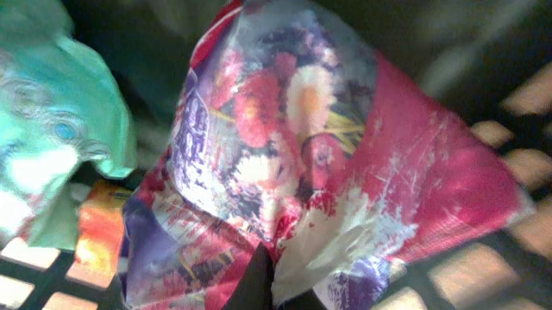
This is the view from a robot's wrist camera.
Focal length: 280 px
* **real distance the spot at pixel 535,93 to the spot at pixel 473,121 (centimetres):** 2.4
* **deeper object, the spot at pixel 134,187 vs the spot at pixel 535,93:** spot at pixel 134,187
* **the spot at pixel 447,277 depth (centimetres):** 11.6
